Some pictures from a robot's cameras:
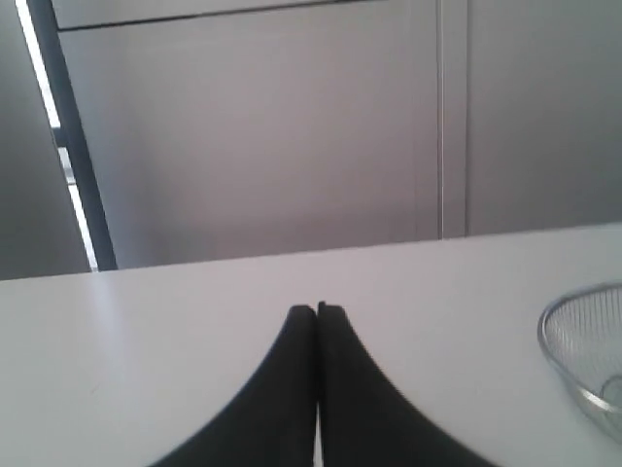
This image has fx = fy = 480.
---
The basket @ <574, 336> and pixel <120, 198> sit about 86 cm from each other.
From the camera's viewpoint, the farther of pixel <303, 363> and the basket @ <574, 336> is the basket @ <574, 336>.
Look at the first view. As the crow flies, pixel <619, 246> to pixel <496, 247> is 17 cm.
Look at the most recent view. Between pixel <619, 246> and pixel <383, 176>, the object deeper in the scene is pixel <383, 176>.
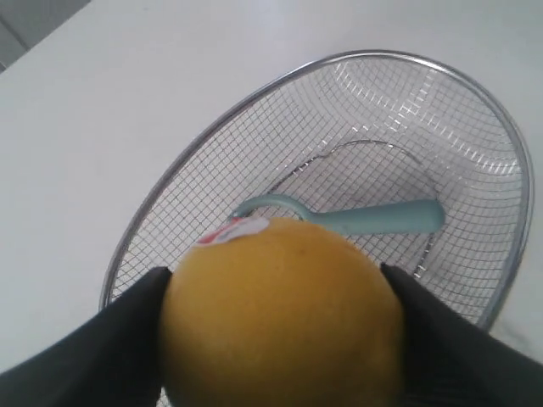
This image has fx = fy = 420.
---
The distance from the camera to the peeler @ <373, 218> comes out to 31 cm.
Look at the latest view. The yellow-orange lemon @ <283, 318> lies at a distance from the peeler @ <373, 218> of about 24 cm.
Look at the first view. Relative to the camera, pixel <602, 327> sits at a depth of 45 cm.
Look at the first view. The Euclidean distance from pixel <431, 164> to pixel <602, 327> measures 54 cm.
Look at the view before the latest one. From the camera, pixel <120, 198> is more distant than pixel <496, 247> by 27 cm.
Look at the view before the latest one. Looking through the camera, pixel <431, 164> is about 95 cm away.
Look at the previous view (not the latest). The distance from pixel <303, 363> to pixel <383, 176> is 89 cm.
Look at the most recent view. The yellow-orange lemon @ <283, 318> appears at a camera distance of 8 cm.
